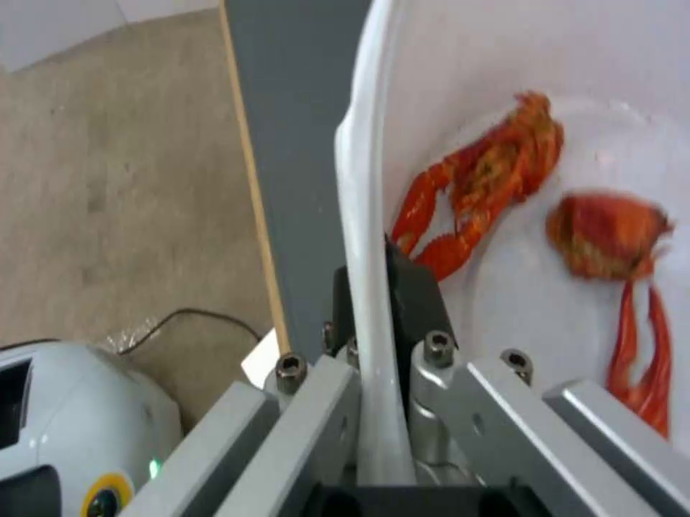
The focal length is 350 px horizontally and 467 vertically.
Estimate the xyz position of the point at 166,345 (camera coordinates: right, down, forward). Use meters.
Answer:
(-0.473, 0.172, 0.917)

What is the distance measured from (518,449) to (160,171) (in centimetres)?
119.4

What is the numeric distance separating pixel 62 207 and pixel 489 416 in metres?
1.32

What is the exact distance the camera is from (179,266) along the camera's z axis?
0.98m

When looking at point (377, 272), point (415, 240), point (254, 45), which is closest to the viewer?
point (377, 272)

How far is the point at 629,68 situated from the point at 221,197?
1005mm

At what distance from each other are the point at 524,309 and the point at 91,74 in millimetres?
1492

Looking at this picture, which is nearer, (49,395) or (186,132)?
(49,395)

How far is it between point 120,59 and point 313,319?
1402 mm

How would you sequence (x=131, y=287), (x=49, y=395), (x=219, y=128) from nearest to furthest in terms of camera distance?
1. (x=49, y=395)
2. (x=131, y=287)
3. (x=219, y=128)

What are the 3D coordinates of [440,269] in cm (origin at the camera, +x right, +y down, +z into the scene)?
(4.5, 0.4, 16.6)

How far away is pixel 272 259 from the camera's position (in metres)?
0.18

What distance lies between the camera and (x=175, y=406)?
0.83 m

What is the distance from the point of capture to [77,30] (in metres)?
1.22

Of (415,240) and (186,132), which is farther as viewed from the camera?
(186,132)

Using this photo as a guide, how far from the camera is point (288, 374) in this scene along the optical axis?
0.09 m

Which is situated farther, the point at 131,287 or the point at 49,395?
the point at 131,287

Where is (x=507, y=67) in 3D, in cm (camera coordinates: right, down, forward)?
(8.2, -7.3, 17.5)

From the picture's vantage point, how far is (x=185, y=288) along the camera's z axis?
0.96 m

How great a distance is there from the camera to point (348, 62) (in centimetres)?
21.6

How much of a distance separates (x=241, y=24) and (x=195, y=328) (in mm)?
813

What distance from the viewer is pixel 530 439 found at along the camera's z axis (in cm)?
6.5

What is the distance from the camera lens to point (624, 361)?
159mm
